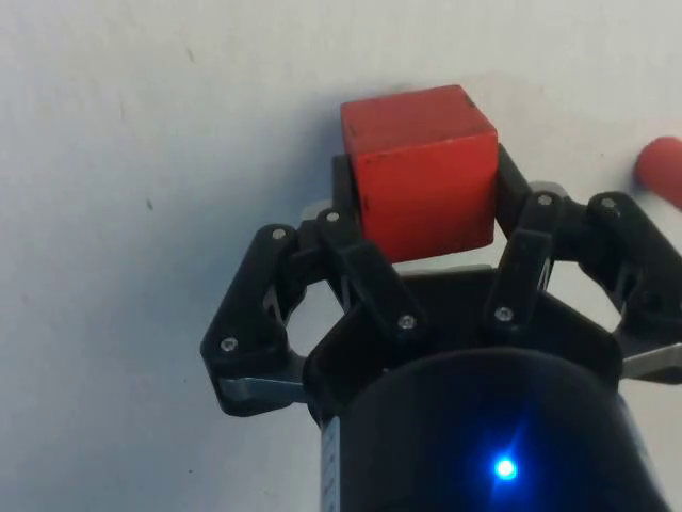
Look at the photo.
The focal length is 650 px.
cube (x, y)	x=421, y=171
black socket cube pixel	no black socket cube in this image
